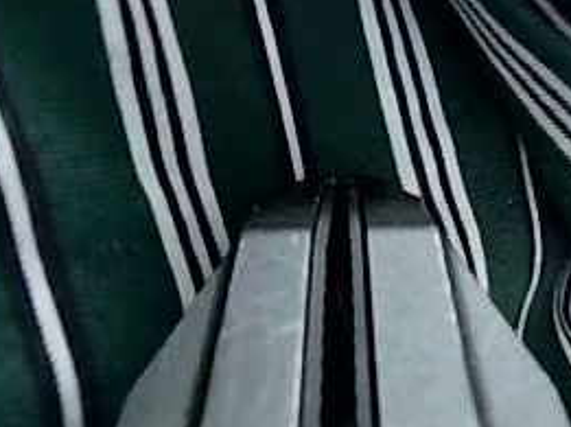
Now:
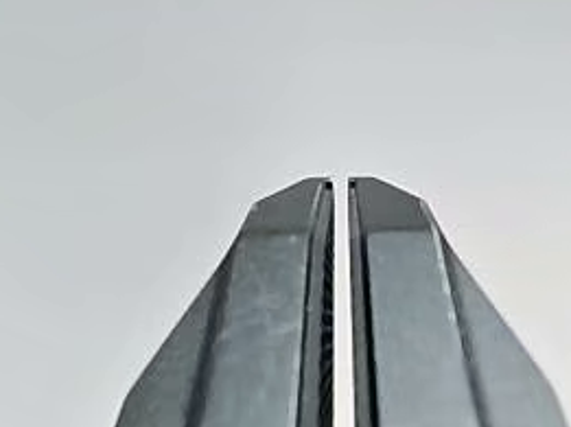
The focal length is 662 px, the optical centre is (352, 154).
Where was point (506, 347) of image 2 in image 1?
on the gripper
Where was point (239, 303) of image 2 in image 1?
on the gripper
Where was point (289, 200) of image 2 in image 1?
on the gripper
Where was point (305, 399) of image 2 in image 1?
on the gripper
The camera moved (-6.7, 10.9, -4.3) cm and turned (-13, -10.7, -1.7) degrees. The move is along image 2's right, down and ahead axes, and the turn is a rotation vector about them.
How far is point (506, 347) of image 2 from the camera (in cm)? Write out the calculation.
Match in image 1: it moves with the camera, so can't triangulate
Estimated depth ≈ 6.7 cm
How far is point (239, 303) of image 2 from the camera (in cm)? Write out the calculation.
Match in image 1: it moves with the camera, so can't triangulate
Estimated depth ≈ 6.9 cm
